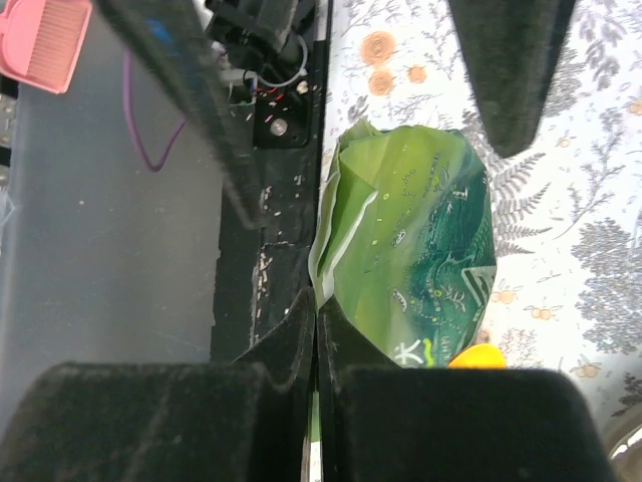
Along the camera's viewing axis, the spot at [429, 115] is 16.2 inches out.
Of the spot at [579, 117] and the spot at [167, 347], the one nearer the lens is the spot at [579, 117].
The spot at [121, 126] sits 21.3 inches from the camera.
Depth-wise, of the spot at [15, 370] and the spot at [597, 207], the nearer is the spot at [597, 207].
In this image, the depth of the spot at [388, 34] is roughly 17.0 inches.
